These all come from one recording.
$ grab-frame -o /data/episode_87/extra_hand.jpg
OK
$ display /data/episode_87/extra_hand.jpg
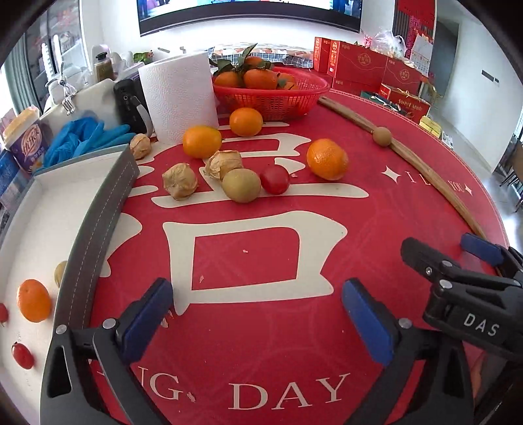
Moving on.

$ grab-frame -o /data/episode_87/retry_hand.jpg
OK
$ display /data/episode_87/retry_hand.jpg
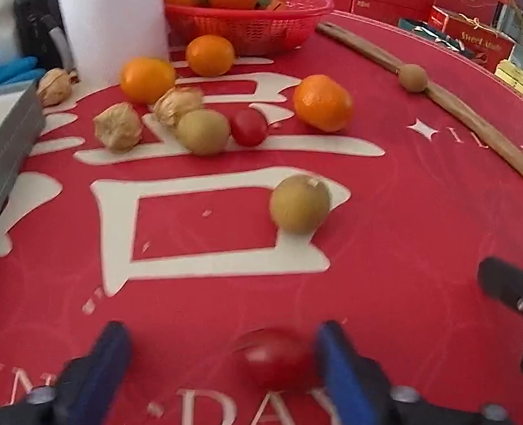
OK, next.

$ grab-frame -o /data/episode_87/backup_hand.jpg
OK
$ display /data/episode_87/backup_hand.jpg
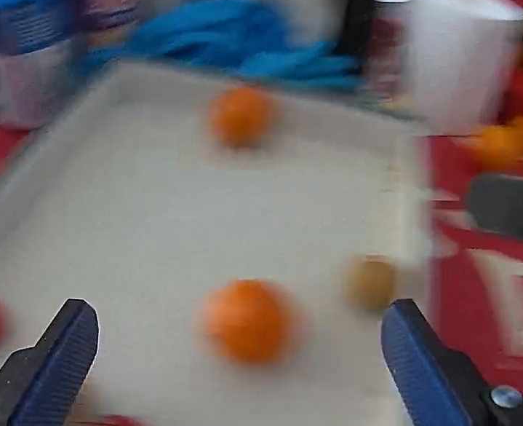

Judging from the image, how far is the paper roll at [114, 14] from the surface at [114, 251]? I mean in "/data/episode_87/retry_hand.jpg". 6.7 inches
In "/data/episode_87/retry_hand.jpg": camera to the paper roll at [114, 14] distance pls 7.6 inches
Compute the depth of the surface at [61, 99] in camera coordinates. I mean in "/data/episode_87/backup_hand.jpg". 10.4 inches
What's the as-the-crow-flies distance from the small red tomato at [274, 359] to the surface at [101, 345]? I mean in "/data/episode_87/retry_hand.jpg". 2.2 inches
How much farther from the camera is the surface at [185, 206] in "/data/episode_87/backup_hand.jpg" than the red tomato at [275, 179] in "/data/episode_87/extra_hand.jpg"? 3.6 inches
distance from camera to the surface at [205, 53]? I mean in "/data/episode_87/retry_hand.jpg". 8.8 inches
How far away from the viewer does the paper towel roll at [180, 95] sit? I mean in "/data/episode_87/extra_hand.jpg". 6.3 inches
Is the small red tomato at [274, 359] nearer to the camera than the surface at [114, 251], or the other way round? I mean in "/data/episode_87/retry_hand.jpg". the small red tomato at [274, 359]
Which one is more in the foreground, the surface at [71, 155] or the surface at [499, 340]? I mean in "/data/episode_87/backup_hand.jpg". the surface at [499, 340]
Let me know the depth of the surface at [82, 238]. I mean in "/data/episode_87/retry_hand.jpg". 5.5 inches
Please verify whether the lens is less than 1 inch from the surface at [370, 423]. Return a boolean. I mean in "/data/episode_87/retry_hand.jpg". false
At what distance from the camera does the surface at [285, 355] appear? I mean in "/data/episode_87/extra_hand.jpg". 3.5 inches
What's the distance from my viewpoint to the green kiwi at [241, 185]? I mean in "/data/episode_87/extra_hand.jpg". 5.2 inches
